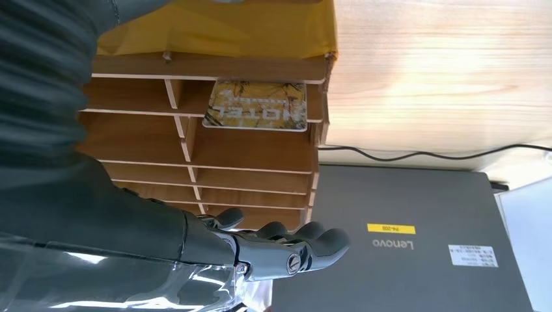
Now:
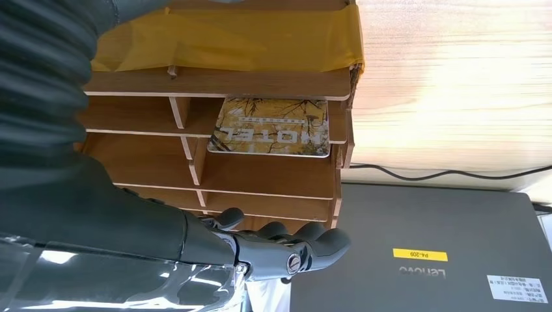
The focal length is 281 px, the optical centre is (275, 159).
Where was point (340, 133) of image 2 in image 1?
[317, 113]
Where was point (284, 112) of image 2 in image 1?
[268, 93]
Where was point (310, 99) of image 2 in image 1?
[291, 82]
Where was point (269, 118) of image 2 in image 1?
[255, 98]
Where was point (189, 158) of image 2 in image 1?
[181, 136]
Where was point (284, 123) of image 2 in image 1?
[268, 103]
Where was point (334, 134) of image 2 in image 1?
[312, 113]
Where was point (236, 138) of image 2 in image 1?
[227, 115]
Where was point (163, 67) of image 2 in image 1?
[159, 52]
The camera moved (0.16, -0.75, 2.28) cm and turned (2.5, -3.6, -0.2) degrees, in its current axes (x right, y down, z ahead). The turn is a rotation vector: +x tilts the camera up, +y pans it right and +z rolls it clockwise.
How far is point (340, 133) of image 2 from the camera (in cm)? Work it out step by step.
In image 1: (317, 113)
Lens distortion: small
Without the rotation = (317, 113) rotated by (-2.5, 3.6, 0.2) degrees = (335, 125)
Disparity in y = 125 - 133 = -8 px, too small to triangulate
Estimated depth ≈ 16.2 cm
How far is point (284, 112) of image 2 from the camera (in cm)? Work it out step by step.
In image 1: (268, 93)
Lens distortion: small
Without the rotation = (268, 93) rotated by (-2.5, 3.6, 0.2) degrees = (286, 106)
Disparity in y = 106 - 112 = -6 px, too small to triangulate
Estimated depth ≈ 14.1 cm
